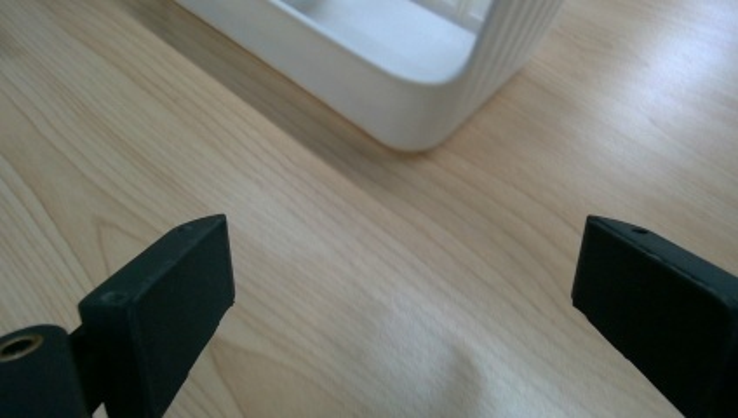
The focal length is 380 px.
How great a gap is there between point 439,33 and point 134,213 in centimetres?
19.8

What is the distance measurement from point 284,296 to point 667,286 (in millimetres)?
115

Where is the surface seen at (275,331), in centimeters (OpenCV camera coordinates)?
(-3.3, 4.4, 13.5)

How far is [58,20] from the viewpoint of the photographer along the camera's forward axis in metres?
0.224

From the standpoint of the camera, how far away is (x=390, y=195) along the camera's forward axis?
17.0 cm

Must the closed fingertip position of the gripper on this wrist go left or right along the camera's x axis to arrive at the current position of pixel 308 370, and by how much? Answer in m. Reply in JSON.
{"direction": "left", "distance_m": 0.029}

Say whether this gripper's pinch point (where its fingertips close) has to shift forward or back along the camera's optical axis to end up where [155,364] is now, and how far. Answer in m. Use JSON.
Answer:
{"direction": "back", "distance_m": 0.050}

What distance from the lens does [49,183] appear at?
0.162m

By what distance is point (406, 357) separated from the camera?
0.436 feet

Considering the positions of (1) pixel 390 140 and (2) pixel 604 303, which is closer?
(2) pixel 604 303

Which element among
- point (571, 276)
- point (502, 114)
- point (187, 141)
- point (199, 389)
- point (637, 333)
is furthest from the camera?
point (502, 114)

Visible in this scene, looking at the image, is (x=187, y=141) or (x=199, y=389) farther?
(x=187, y=141)

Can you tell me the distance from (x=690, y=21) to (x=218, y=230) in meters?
0.349

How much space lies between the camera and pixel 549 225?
16.7 cm

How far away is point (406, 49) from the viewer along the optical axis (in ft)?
0.744

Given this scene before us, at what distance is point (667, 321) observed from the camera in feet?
0.227

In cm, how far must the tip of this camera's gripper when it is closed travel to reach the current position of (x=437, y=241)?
5.2

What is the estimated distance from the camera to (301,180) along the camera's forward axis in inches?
6.77

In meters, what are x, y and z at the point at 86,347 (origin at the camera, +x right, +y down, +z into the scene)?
(-0.044, 0.022, 0.058)

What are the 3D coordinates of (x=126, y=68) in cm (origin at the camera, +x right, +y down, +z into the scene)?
(-13.2, -7.6, 20.4)

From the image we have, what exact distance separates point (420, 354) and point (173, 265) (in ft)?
0.310

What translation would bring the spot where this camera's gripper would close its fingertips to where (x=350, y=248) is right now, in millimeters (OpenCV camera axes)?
(-16, 10, 43)

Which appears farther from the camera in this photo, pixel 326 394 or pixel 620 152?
pixel 620 152

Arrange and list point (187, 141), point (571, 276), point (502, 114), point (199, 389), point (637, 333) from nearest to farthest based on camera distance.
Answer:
point (637, 333), point (199, 389), point (571, 276), point (187, 141), point (502, 114)

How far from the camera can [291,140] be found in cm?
18.4

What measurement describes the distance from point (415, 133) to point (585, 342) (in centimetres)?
10.5

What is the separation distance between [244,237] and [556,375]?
128 mm
